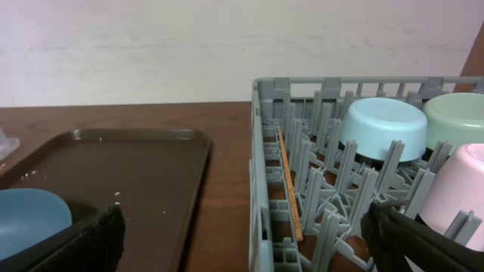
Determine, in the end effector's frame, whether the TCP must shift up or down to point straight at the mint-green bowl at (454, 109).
Down.
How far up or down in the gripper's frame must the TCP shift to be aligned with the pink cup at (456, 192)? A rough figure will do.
Down: 7 cm.
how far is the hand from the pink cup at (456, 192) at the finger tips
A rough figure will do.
~24 cm.
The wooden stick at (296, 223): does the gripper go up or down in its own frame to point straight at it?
Down.
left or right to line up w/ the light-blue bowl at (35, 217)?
Left.
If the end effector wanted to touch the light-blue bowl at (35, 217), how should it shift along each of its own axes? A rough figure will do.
Left: 23 cm / down: 13 cm / forward: 14 cm.
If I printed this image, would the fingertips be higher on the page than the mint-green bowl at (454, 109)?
No.
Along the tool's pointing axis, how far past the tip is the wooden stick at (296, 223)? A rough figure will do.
~13 cm.
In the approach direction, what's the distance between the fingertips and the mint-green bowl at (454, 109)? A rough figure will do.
~25 cm.
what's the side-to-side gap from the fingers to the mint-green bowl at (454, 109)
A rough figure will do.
Right: 29 cm.
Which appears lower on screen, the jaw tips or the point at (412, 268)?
The point at (412, 268).
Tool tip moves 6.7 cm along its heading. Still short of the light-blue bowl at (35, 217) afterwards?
Yes.
